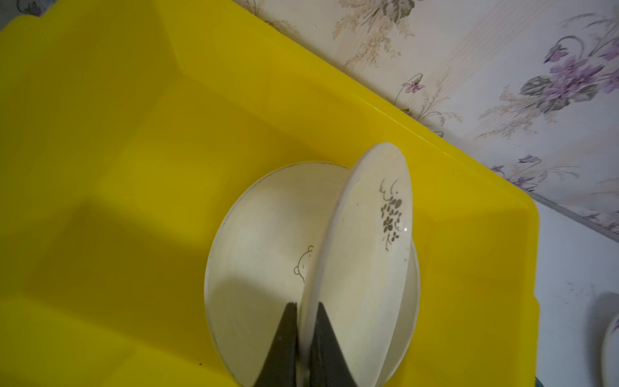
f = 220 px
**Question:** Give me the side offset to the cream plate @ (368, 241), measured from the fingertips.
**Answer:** right 4.7 cm

